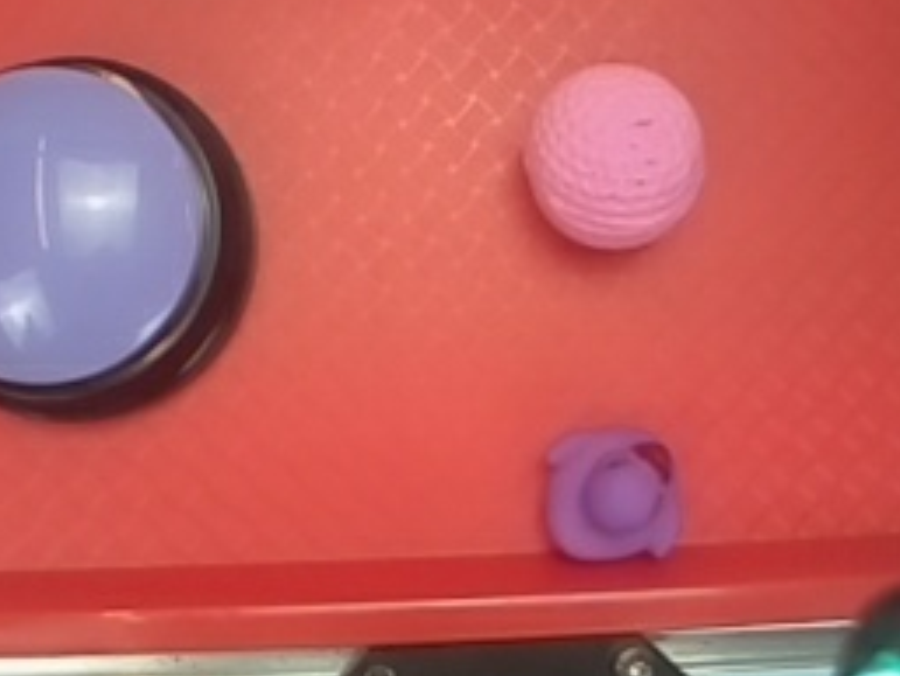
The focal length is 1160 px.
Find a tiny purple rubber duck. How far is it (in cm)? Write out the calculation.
Position in the image: (611, 492)
Edge pixels: (544, 495), (677, 495)
Size in pixels = 677 - 544 = 133 px
True size ≈ 3.2 cm
Distance = focal length · true size / size in pixels = 1160 · 3.2 / 133 = 27.9 cm
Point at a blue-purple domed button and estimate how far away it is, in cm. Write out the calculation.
Position in the image: (61, 232)
Edge pixels: (57, 64), (57, 408)
Size in pixels = 408 - 64 = 344 px
True size ≈ 7.9 cm
Distance = focal length · true size / size in pixels = 1160 · 7.9 / 344 = 26.6 cm
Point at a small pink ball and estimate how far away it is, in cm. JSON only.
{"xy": [618, 159], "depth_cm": 26.7}
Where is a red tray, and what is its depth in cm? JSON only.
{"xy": [411, 565], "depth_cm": 28.3}
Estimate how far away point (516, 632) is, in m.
0.271
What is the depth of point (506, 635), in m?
0.271
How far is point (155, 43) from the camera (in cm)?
29.2
